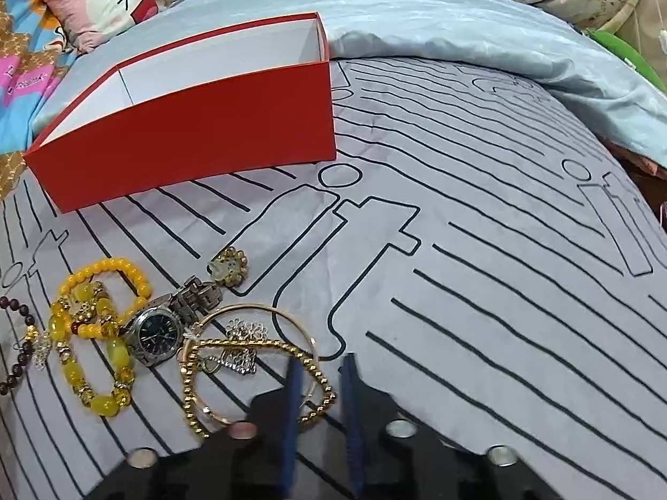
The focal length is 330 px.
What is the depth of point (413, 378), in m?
0.123
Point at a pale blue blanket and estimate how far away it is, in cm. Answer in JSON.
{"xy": [454, 29], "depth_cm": 30.1}
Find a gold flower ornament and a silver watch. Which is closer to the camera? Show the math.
Gold flower ornament: pixel (229, 264), depth ≈ 15.4 cm
Silver watch: pixel (158, 333), depth ≈ 13.4 cm
Compare the depths: 13.4 < 15.4
Closer to the camera: silver watch
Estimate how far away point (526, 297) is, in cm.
13.4
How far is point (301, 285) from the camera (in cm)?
15.1
